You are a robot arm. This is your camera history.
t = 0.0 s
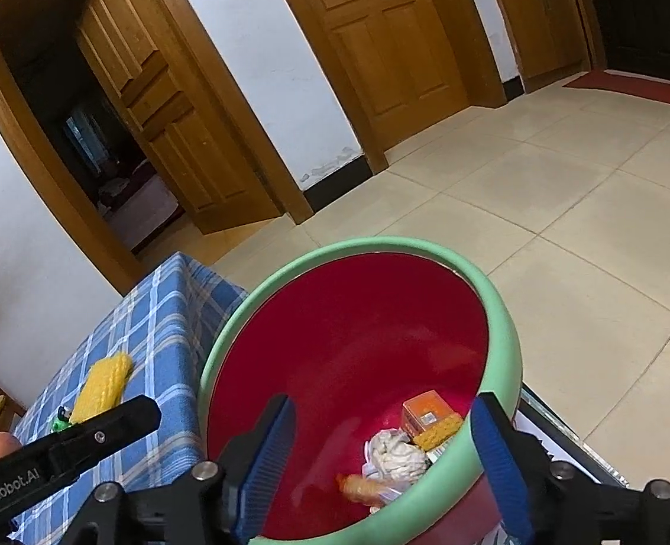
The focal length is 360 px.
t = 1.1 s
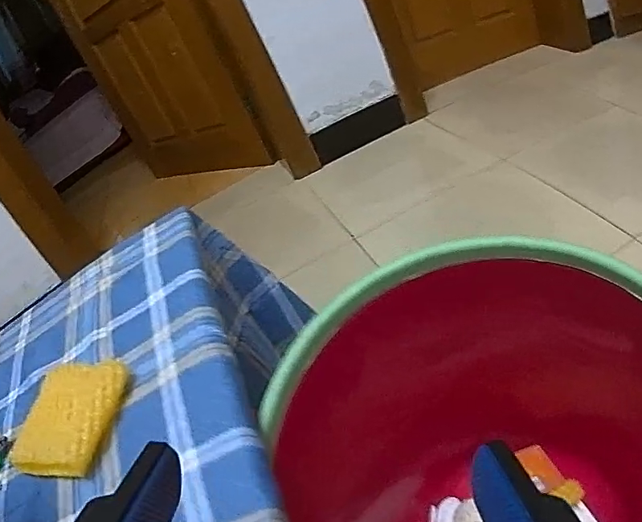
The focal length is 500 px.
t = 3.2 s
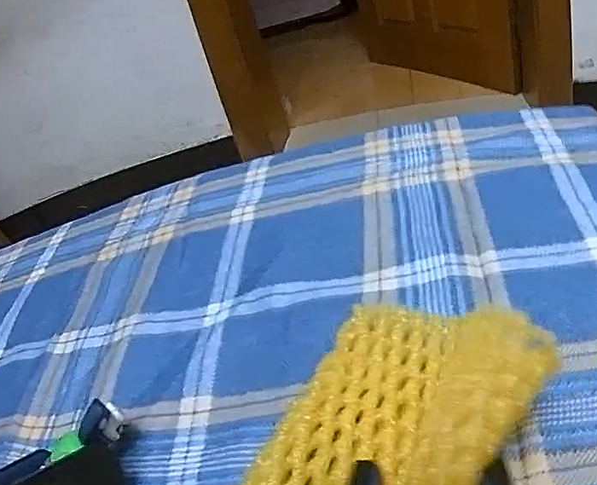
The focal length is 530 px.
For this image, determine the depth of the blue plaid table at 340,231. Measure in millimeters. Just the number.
224
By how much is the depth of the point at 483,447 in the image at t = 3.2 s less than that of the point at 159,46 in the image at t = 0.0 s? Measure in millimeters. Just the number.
1271
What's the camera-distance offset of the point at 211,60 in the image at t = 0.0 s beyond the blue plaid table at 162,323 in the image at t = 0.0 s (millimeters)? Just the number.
932
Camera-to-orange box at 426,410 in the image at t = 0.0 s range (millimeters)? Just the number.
362
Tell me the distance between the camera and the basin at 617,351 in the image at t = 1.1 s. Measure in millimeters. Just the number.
251
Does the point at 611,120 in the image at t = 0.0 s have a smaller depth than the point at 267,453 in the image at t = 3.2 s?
No
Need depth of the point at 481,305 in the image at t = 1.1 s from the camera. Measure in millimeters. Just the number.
297
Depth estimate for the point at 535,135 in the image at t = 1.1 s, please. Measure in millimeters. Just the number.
1375
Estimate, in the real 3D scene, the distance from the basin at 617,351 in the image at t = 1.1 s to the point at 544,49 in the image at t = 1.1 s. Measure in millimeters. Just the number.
2078
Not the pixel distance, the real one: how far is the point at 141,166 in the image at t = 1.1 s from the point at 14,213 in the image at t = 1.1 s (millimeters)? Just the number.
1302
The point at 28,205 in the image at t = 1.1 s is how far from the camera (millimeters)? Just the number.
1396
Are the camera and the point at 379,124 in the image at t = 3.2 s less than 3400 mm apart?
Yes
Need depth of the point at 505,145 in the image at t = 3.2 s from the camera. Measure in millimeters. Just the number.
237
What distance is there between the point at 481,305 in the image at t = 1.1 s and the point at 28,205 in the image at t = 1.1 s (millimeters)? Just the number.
1532
